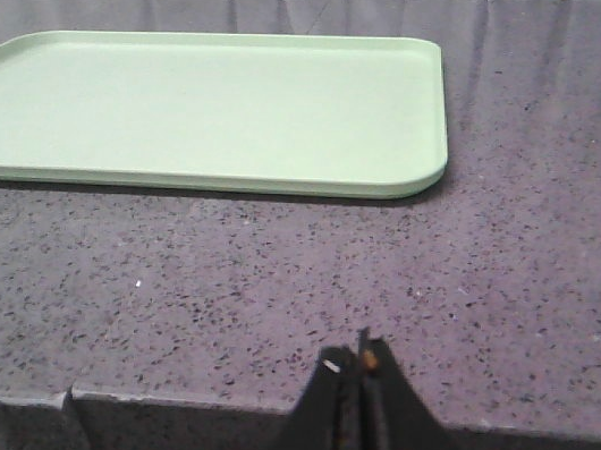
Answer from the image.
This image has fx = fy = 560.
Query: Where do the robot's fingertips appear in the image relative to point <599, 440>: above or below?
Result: Above
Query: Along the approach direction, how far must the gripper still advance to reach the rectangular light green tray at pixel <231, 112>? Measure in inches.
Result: 11.2 in
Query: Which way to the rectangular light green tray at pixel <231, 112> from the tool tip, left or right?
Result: Left
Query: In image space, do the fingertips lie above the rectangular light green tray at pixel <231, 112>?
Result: No
